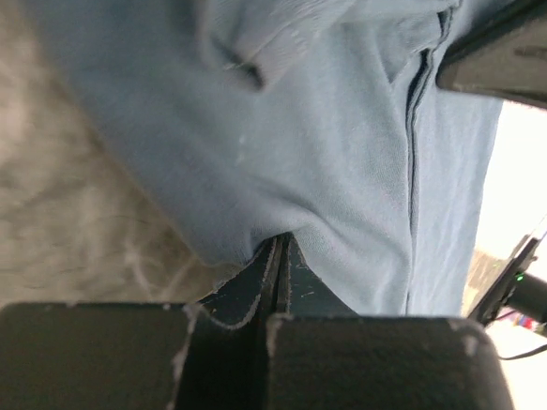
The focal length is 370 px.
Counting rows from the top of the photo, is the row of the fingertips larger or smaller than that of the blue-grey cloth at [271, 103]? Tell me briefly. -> The row number is larger for the fingertips.
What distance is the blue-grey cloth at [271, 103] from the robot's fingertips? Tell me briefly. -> About 57 mm from the blue-grey cloth.
